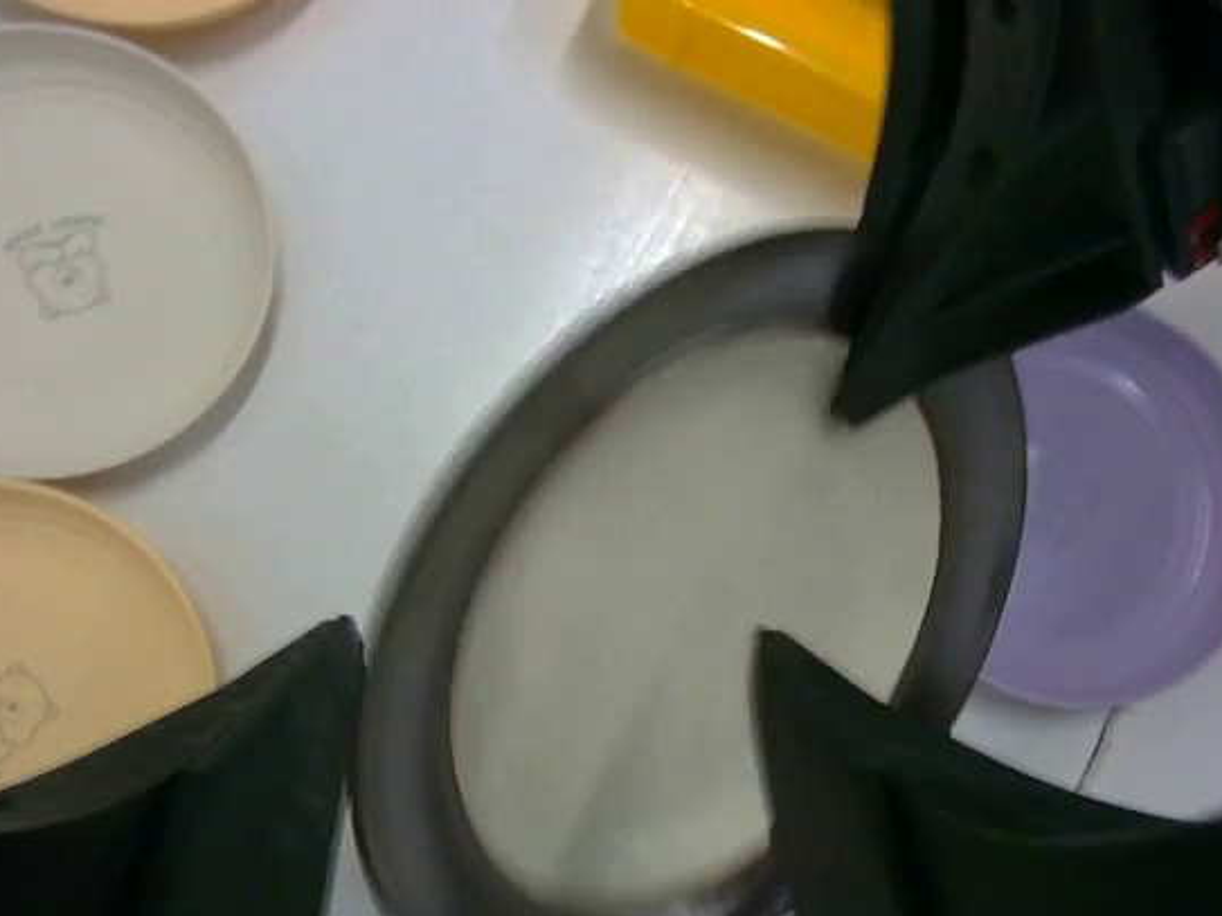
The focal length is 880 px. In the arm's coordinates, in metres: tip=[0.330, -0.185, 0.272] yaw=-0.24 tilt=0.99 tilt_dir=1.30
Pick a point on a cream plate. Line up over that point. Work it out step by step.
Cream plate: pixel (79, 237)
Spot straight below the gripper: (563, 650)
Offset right in the image: about -0.221 m
Offset up in the image: about 0.190 m
Image right, in the arm's axes = (cos(yaw), sin(yaw)) = (cos(-0.24), sin(-0.24)) = (0.971, -0.238)
Image up, in the arm's axes = (-sin(yaw), cos(yaw)) = (0.238, 0.971)
Move = offset right * image right + offset up * image up = -0.221 * (0.971, -0.238) + 0.190 * (0.238, 0.971) = (-0.169, 0.237) m
Target = tip + move = (0.330, -0.185) + (-0.169, 0.237) = (0.161, 0.052) m
Distance to move = sqrt((-0.169)^2 + 0.237^2) = 0.291 m
Lined up already (within 0.02 m)? 0.291 >= 0.02, so no
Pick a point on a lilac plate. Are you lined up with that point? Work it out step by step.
Lilac plate: pixel (1148, 500)
Spot straight below the gripper: (563, 650)
Offset right in the image: about 0.301 m
Offset up in the image: about 0.073 m
Image right, in the arm's axes = (cos(yaw), sin(yaw)) = (cos(-0.24), sin(-0.24)) = (0.971, -0.238)
Image up, in the arm's axes = (-sin(yaw), cos(yaw)) = (0.238, 0.971)
Move = offset right * image right + offset up * image up = 0.301 * (0.971, -0.238) + 0.073 * (0.238, 0.971) = (0.310, -0.001) m
Target = tip + move = (0.330, -0.185) + (0.310, -0.001) = (0.640, -0.186) m
Distance to move = sqrt(0.310^2 + (-0.001)^2) = 0.310 m
Lined up (within 0.02 m)? 0.310 >= 0.02, so no
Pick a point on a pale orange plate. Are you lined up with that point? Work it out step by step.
Pale orange plate: pixel (39, 635)
Spot straight below the gripper: (563, 650)
Offset right in the image: about -0.232 m
Offset up in the image: about 0.007 m
Image right, in the arm's axes = (cos(yaw), sin(yaw)) = (cos(-0.24), sin(-0.24)) = (0.971, -0.238)
Image up, in the arm's axes = (-sin(yaw), cos(yaw)) = (0.238, 0.971)
Move = offset right * image right + offset up * image up = -0.232 * (0.971, -0.238) + 0.007 * (0.238, 0.971) = (-0.224, 0.062) m
Target = tip + move = (0.330, -0.185) + (-0.224, 0.062) = (0.106, -0.123) m
Distance to move = sqrt((-0.224)^2 + 0.062^2) = 0.232 m
Lined up (within 0.02 m)? 0.232 >= 0.02, so no
